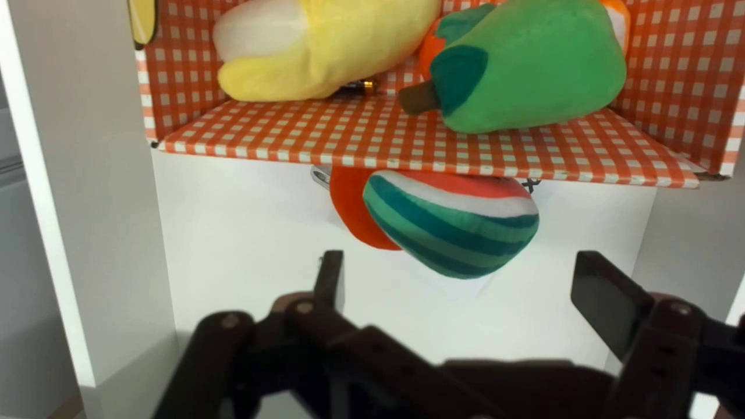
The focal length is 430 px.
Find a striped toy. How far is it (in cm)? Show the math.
Position in the image: (458, 219)
Opposite edges: (374, 220), (536, 232)
Span in pixels = sqrt((536 - 374)^2 + (232 - 220)^2) = 162 px
True span ≈ 7.6 cm
Distance from the camera = focal length * true span / span in pixels = 430 * 7.6 / 162 = 20.2 cm
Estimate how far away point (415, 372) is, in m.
0.085
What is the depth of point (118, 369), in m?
0.322
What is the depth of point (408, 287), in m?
0.343
